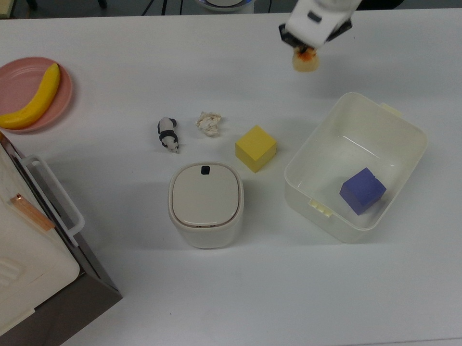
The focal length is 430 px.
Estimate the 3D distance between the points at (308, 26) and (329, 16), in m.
0.033
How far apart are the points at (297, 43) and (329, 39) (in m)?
0.062
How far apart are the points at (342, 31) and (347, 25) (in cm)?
2.0
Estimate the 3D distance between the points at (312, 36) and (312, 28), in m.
0.011
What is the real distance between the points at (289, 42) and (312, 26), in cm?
15.0
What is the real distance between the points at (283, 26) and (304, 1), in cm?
12.6
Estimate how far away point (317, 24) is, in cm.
61.2
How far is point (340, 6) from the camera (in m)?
0.599
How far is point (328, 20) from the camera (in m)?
0.610
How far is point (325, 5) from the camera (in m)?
0.602
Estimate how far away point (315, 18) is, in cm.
61.1
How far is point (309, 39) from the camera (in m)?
0.620
